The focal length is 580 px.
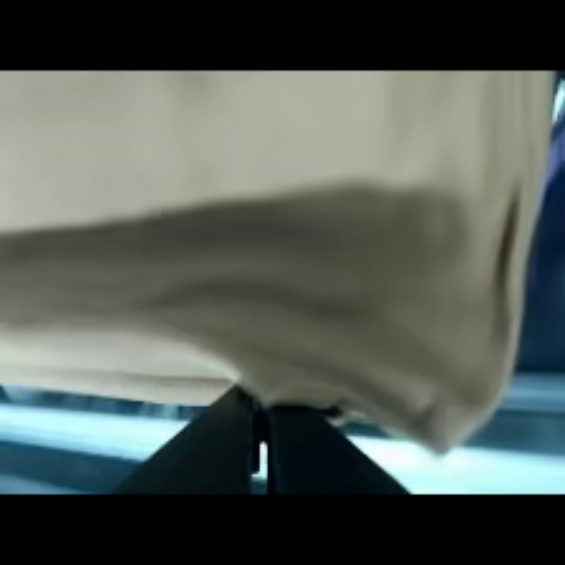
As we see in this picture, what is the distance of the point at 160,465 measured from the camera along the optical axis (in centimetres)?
12.8

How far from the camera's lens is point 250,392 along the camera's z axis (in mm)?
177

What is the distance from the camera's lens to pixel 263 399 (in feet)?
0.570

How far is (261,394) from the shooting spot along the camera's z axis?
6.96 inches

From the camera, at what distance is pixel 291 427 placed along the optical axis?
150 millimetres

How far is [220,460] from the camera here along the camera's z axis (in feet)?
0.427

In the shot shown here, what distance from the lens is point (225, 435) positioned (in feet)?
0.470

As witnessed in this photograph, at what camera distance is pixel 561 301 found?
21.1 cm

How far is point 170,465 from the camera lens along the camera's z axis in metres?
0.128
